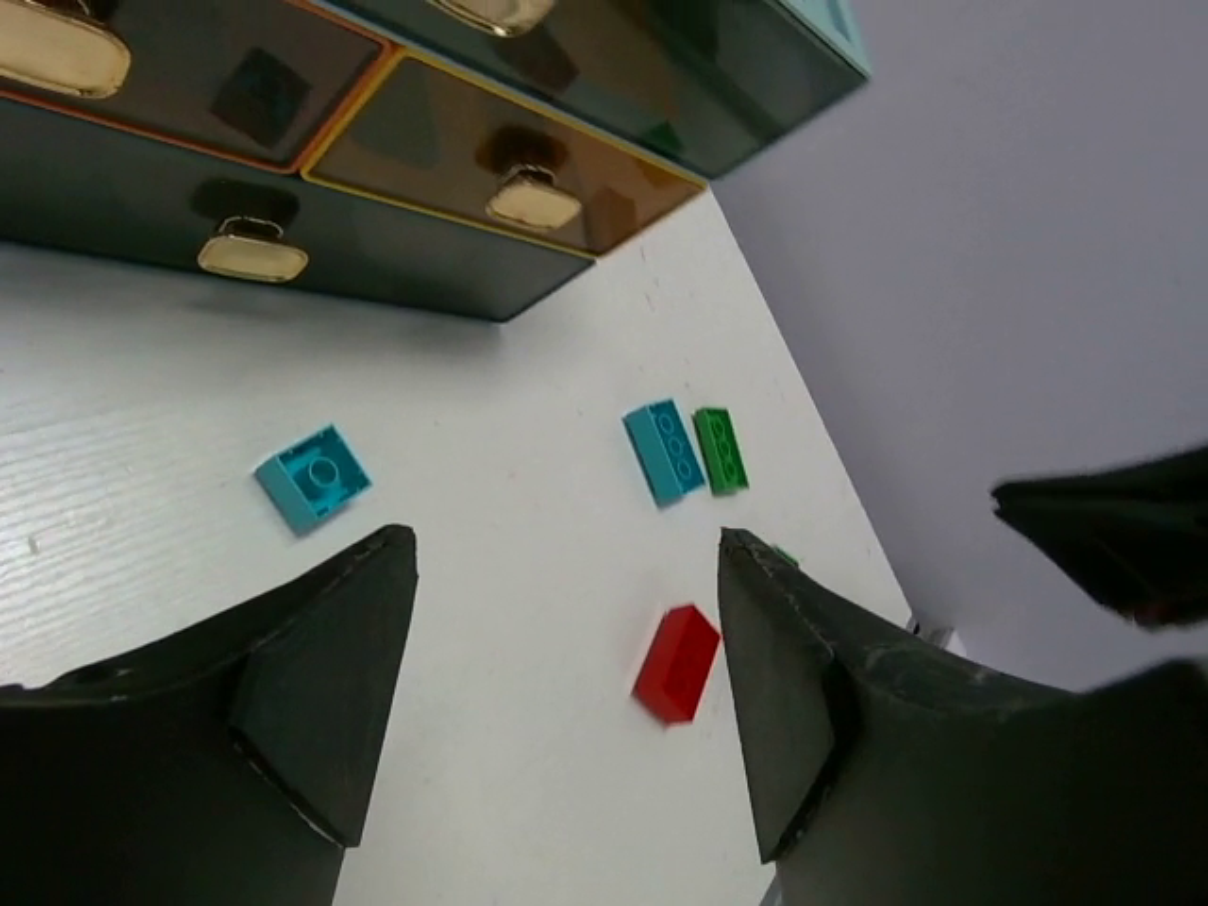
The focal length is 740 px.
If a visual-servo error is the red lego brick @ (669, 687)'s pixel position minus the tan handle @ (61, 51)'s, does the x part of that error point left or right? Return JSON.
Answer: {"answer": "right"}
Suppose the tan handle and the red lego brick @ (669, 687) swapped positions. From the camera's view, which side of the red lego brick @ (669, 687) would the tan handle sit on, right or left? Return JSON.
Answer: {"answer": "right"}
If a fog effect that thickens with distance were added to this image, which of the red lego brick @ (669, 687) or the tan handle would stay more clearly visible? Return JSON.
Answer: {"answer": "the tan handle"}
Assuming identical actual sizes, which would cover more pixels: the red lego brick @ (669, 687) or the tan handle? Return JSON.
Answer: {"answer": "the tan handle"}
